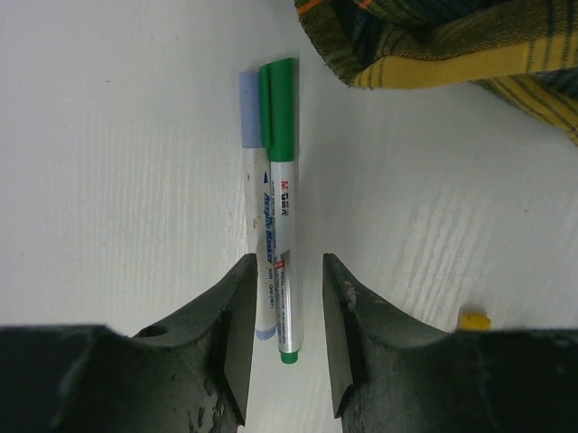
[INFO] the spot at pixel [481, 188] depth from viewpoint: 15 centimetres
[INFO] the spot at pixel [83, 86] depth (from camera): 16 centimetres
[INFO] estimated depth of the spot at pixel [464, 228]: 15 centimetres
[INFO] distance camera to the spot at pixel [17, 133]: 17 centimetres
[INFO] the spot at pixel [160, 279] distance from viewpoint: 18 centimetres
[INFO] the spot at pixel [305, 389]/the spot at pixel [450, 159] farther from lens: the spot at pixel [305, 389]
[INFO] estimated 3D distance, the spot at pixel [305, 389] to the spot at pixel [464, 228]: 11 centimetres
